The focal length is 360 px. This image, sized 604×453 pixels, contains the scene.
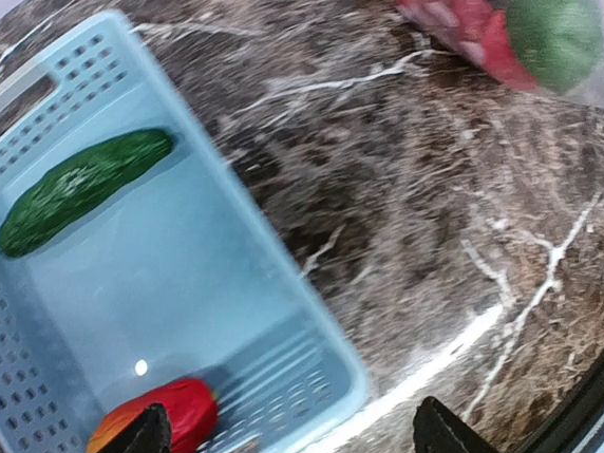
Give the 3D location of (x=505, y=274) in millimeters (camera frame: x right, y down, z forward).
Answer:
(163, 37, 258)

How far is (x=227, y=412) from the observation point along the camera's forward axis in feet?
0.724

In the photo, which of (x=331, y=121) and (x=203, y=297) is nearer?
(x=203, y=297)

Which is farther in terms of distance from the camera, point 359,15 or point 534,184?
point 359,15

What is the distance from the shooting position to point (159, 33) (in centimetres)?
29.0

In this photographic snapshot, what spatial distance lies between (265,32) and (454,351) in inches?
12.15

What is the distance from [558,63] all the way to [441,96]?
12.3 centimetres

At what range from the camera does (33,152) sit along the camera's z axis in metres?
0.245

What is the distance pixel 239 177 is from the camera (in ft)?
0.863

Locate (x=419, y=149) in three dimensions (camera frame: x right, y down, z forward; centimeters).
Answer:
(9.4, -6.1, 27.6)

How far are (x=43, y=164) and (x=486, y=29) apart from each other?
37.2 centimetres

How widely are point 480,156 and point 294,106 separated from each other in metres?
0.162

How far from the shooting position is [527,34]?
0.594 ft

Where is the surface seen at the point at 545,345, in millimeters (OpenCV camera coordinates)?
(206, 99, 247)

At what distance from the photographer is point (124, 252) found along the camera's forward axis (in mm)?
243

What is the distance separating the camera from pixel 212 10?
0.298 meters

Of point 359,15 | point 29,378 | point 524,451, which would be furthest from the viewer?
point 359,15

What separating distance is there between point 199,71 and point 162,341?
8.64 inches

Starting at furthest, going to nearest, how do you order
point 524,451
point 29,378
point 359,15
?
point 359,15
point 524,451
point 29,378

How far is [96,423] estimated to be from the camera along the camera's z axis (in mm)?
212

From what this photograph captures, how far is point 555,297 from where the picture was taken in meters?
0.256

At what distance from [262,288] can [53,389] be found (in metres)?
0.180
